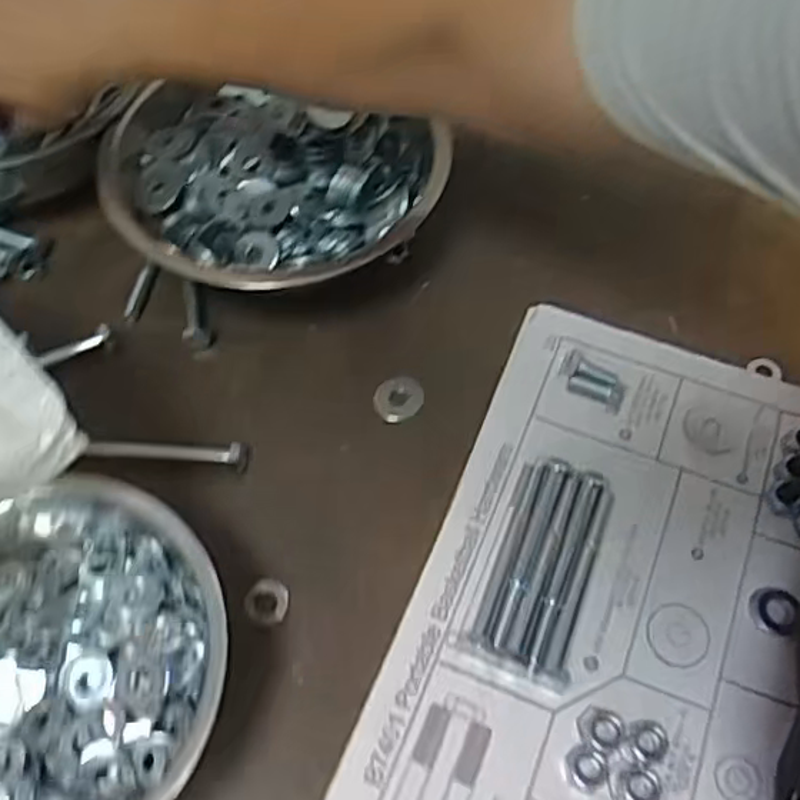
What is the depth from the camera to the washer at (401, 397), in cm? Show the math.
Edge pixels: (372, 400), (424, 400)
Physical size across the line of sight ≈ 3.0 cm
Size in pixels = 424 − 372 = 52 px
Focal length ≈ 820 px
Distance from the camera = focal length × physical size / size in pixels = 820 × 3.0 / 52 = 47.3 cm
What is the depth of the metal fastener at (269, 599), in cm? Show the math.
Edge pixels: (266, 578), (266, 627)
Physical size across the line of sight ≈ 2.5 cm
Size in pixels = 627 − 578 = 49 px
Distance from the camera = focal length × physical size / size in pixels = 820 × 2.5 / 49 = 41.8 cm
